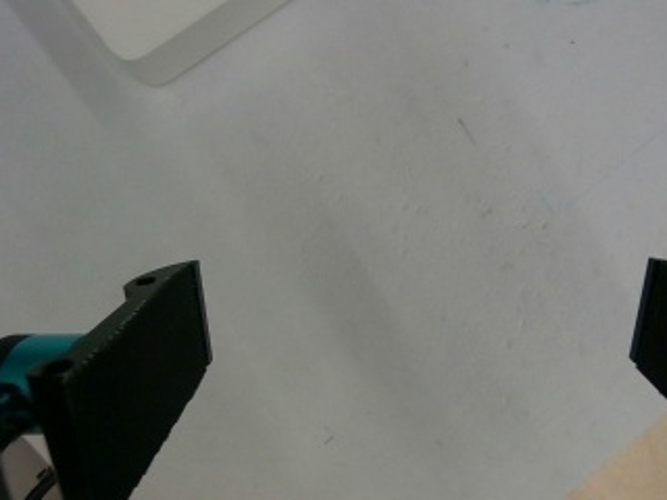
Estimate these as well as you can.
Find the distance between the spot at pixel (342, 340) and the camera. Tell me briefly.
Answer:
Relative to the camera, the spot at pixel (342, 340) sits at a depth of 8.1 in.
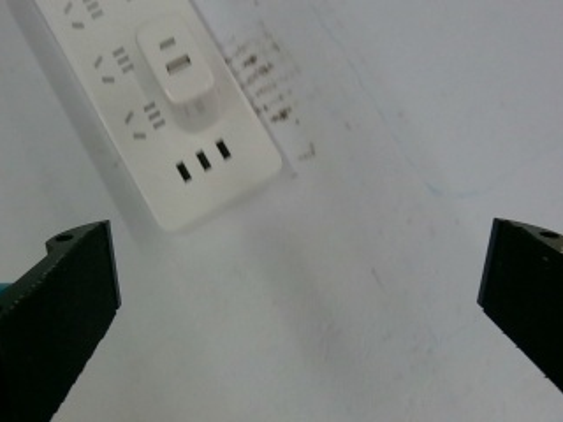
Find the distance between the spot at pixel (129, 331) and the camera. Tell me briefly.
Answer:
Relative to the camera, the spot at pixel (129, 331) sits at a depth of 9.6 in.
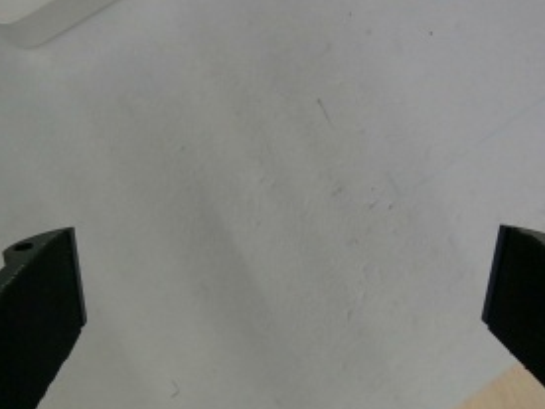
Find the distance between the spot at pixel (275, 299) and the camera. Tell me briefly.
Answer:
Relative to the camera, the spot at pixel (275, 299) sits at a depth of 8.3 in.
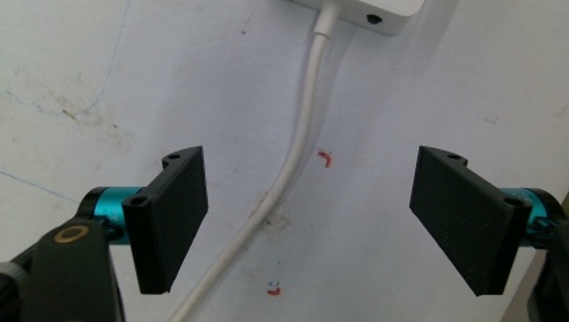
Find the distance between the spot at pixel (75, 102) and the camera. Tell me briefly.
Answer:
Relative to the camera, the spot at pixel (75, 102) sits at a depth of 7.6 in.
